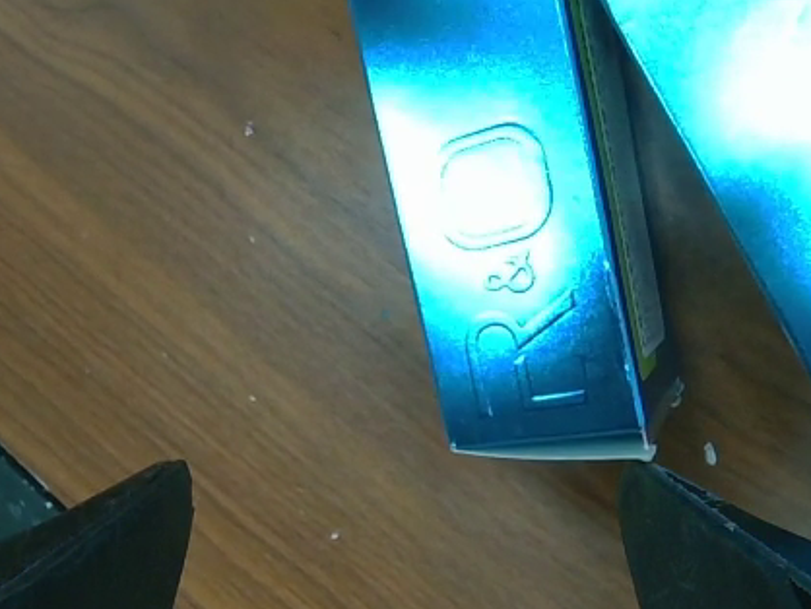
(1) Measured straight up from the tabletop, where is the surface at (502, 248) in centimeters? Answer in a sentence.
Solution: It's 5.1 cm up.
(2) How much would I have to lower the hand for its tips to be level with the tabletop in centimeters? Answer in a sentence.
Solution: I'd estimate 6.2 cm.
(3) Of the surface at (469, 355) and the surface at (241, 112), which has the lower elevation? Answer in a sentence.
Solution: The surface at (241, 112) is lower.
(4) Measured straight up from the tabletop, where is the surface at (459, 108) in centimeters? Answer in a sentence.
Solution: Its height is 5.1 cm.
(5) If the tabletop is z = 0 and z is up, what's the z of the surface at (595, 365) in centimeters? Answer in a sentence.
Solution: Its height is 5.2 cm.
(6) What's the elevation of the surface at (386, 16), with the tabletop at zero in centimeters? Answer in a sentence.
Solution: It's 5.1 cm up.
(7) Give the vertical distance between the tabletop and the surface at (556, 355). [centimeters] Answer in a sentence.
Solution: Its height is 5.2 cm.
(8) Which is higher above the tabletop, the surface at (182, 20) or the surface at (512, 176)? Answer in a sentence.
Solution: The surface at (512, 176) is higher.
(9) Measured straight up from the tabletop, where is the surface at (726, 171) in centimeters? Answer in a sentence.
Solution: It's 5.0 cm up.
